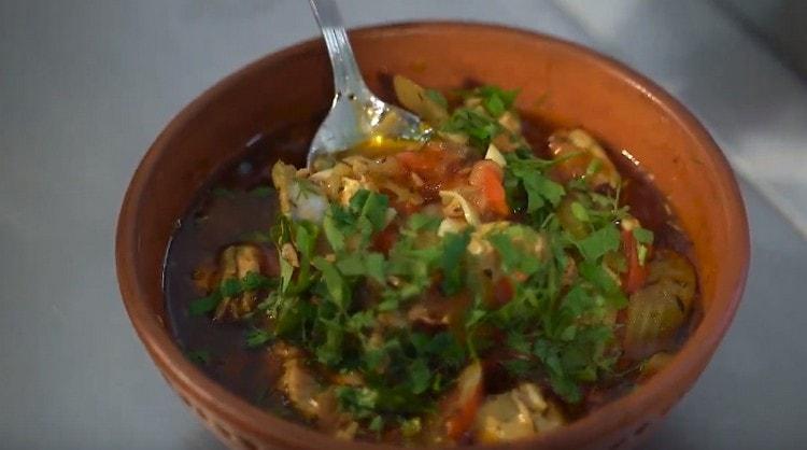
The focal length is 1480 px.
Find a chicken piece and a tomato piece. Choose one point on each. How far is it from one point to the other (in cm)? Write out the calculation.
Chicken piece: pixel (314, 393), depth ≈ 41.2 cm
Tomato piece: pixel (464, 402), depth ≈ 40.2 cm
Gap in the image plane ≈ 4.1 cm
Depth gap = 41.2 - 40.2 = 1.0 cm
Straight-line distance = sqrt(gap in the image plane^2 + depth gap^2) = sqrt(4.1^2 + 1.0^2) = 4.2 cm
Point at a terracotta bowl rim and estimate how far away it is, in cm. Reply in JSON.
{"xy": [313, 438], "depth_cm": 37.2}
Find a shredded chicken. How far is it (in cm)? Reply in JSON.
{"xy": [515, 416], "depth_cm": 39.8}
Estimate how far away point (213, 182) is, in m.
0.477
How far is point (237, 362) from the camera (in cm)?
42.7
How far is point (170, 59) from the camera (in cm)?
57.6
